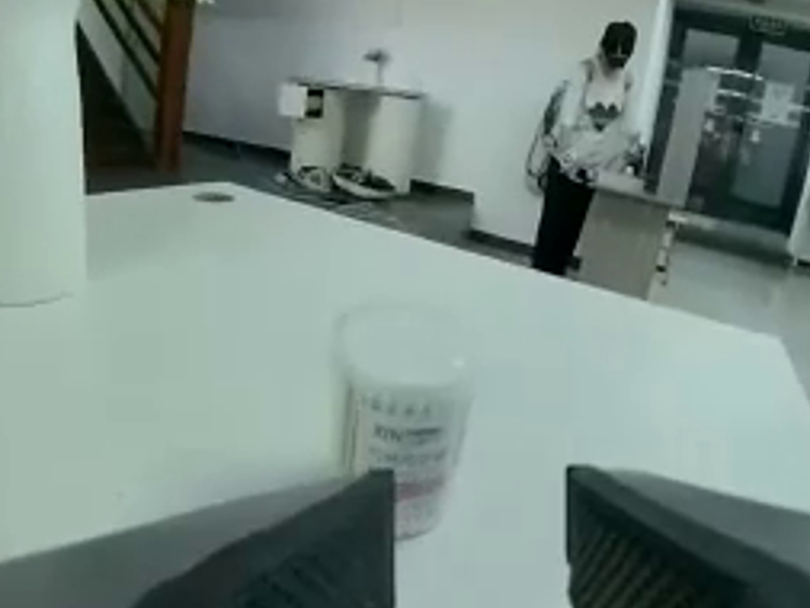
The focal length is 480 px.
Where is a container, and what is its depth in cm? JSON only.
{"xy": [405, 411], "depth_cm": 15.6}
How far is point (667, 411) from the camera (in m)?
0.300
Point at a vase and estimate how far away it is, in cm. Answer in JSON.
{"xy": [30, 164], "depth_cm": 25.2}
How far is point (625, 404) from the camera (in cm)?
30.3
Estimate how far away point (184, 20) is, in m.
2.770
